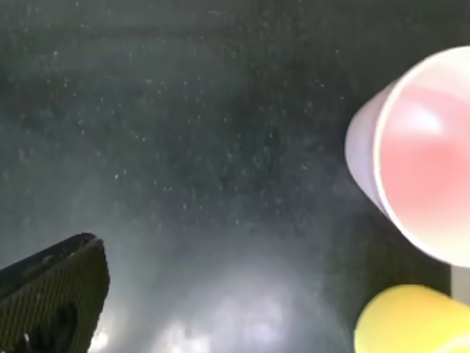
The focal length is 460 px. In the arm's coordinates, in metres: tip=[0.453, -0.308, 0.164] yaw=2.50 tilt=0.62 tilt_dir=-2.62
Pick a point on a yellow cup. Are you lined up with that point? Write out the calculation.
Yellow cup: at (432, 343)
Where the gripper would land if lowered straight down: (242, 226)
Offset right in the picture ≈ 0.065 m
Offset up in the picture ≈ -0.035 m
Picture right, in the arm's axes = (cos(yaw), sin(yaw)) = (cos(2.50), sin(2.50)) = (-0.801, 0.598)
Picture up, in the arm's axes = (-sin(yaw), cos(yaw)) = (-0.598, -0.801)
Move = offset right × picture right + offset up × picture up = 0.065 × (-0.801, 0.598) + (-0.035) × (-0.598, -0.801) = (-0.031, 0.067) m
New position = tip + move = (0.453, -0.308) + (-0.031, 0.067) = (0.422, -0.241) m
Distance to move = √((-0.031)² + 0.067²) = 0.074 m
Lined up (within 0.02 m)? 0.074 ≥ 0.02, so no
